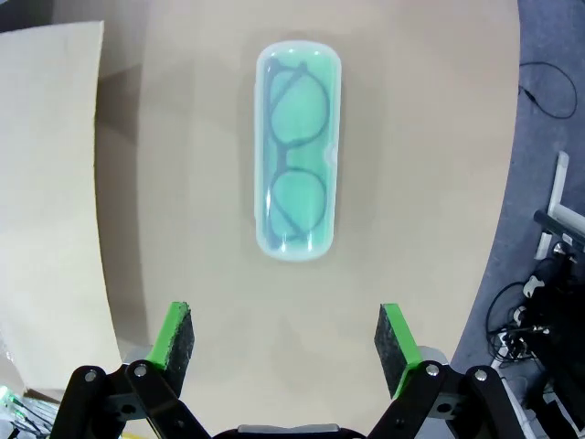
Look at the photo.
Which object has the greater depth, the surface at (326, 17) or the surface at (472, 381)?
the surface at (326, 17)
Which is farther out, the surface at (201, 263) or the surface at (183, 36)?
the surface at (201, 263)
How far into the scene is the surface at (360, 135), counting from the camera?
25.1cm
